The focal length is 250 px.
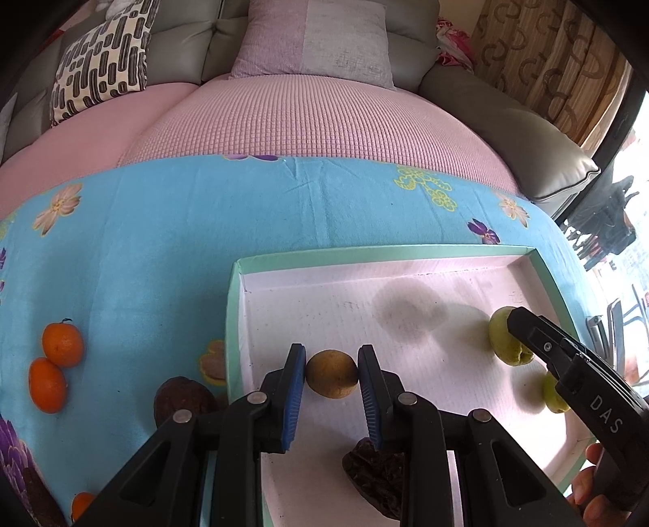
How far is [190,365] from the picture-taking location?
0.395 ft

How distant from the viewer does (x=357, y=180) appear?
0.745 feet

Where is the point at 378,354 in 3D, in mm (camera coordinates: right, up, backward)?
(30, -41, -142)

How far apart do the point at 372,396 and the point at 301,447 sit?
0.06m

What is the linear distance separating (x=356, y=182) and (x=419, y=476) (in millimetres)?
232

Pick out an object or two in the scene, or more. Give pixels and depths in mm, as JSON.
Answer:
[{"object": "blue floral cloth", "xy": [162, 243], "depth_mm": 153}, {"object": "mint-rimmed white tray", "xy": [233, 316], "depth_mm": 112}, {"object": "round brown fruit", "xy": [332, 374], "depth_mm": 106}]

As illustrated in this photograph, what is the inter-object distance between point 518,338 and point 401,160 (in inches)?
10.68

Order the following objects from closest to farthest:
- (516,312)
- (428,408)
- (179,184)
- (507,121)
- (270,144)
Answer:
(428,408) < (516,312) < (179,184) < (270,144) < (507,121)

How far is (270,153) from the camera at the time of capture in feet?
0.86

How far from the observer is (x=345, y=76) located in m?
0.43

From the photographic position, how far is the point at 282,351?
0.13 m

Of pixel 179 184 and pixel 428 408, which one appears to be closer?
pixel 428 408

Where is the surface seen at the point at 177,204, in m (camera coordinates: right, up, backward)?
(-0.126, 0.068, -0.172)

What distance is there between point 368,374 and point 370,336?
0.05 m

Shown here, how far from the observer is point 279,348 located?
13.3 centimetres

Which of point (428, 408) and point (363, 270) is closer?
point (428, 408)

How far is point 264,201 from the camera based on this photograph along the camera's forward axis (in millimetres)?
189

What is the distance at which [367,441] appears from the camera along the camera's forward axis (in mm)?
101
